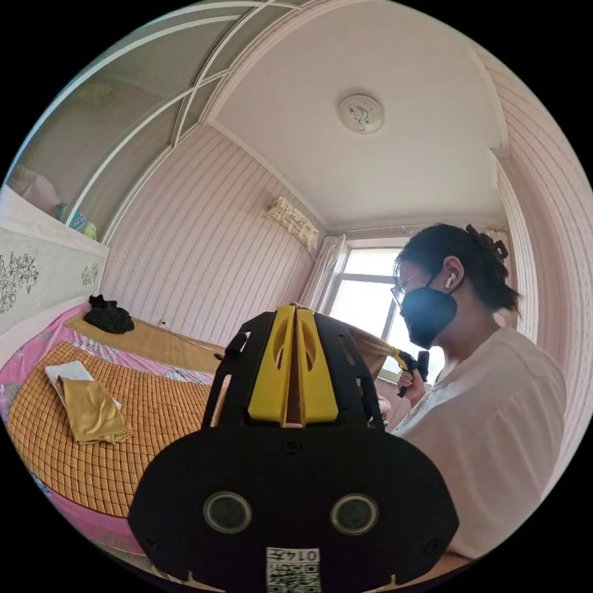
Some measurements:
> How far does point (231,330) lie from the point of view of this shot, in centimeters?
Approx. 209.3 centimeters.
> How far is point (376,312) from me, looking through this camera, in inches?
Approx. 85.8 inches.
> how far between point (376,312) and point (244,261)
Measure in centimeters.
Approx. 177.8 centimeters.
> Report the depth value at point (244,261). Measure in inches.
Approx. 80.9 inches.
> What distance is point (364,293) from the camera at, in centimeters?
Approx. 238.6 centimeters.
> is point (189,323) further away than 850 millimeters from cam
Yes.
